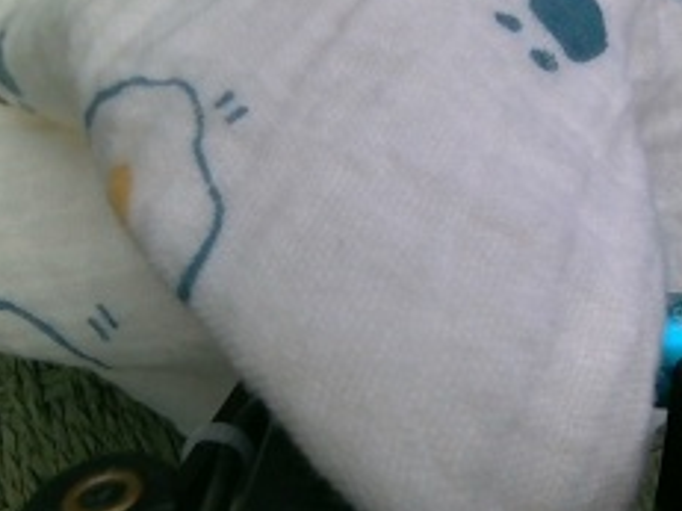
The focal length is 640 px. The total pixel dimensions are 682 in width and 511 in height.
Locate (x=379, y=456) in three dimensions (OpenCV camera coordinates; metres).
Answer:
(0.004, 0.020, 0.063)

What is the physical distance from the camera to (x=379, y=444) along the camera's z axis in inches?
2.50

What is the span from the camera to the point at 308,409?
0.216 ft

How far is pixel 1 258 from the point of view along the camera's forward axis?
98mm

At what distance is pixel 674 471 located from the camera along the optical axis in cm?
7.0

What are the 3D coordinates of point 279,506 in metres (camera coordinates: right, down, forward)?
(-0.005, 0.023, 0.060)

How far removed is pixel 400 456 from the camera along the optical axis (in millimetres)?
63

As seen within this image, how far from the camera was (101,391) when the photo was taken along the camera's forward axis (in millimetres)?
145

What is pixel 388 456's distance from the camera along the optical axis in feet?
0.21

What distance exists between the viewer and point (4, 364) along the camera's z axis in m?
0.14

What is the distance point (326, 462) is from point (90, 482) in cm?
2.2

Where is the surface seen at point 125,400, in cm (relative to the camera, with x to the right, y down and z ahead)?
(-4.5, 3.0, 14.4)

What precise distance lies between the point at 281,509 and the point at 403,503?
0.038 ft

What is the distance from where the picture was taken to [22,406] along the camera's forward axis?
0.474 feet
